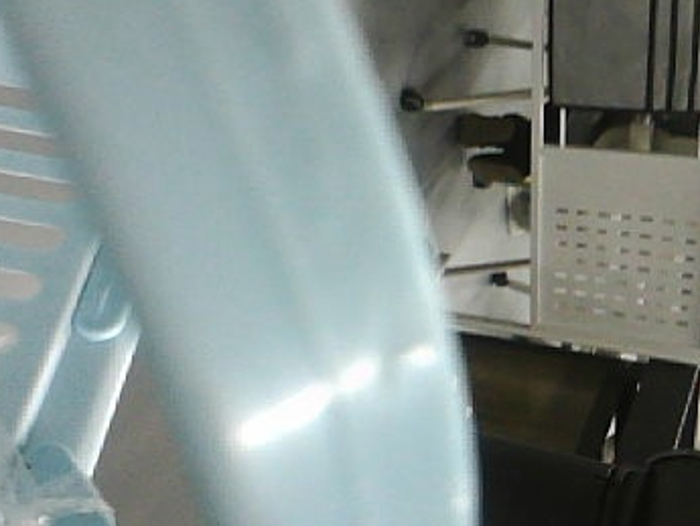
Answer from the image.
Q: Looking at this photo, what's the depth of the surface at x=595, y=78? Round it.
A: 197 cm
Q: Looking at this photo, what's the depth of the surface at x=593, y=198? Round it.
A: 210 cm
Q: Looking at this photo, what's the depth of the surface at x=339, y=401? Round it.
A: 6 cm
Q: Looking at this photo, what's the depth of the surface at x=301, y=57? Round it.
A: 6 cm
